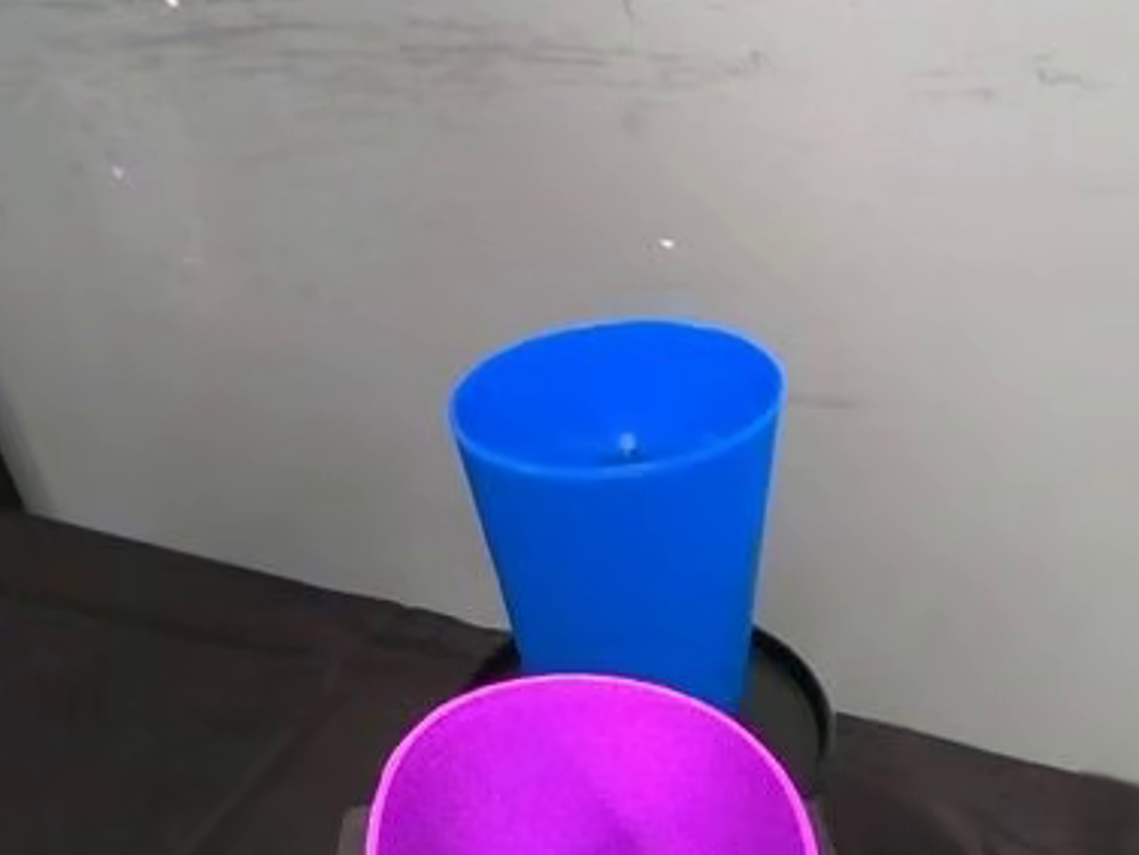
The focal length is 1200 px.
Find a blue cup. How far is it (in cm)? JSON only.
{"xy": [613, 441], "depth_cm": 25.5}
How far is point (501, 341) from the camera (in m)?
0.76
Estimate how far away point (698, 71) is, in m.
0.61
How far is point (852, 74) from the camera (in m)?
0.58
